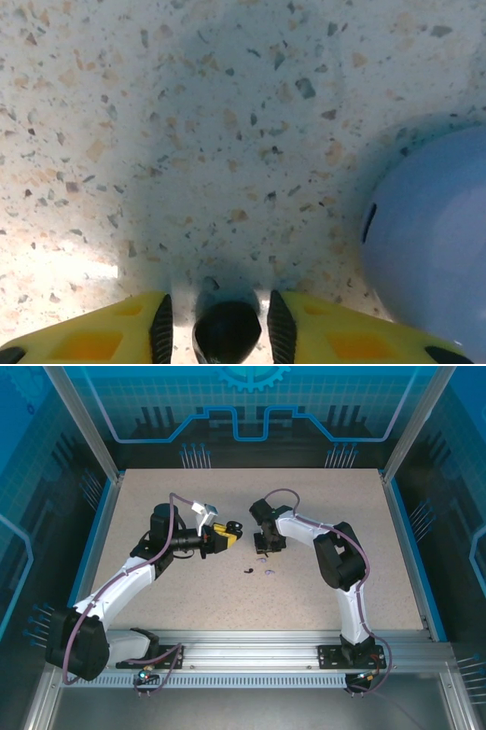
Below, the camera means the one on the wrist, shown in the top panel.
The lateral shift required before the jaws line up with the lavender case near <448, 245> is 4.0 centimetres to the right.
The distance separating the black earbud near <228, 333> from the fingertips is 0.7 centimetres.
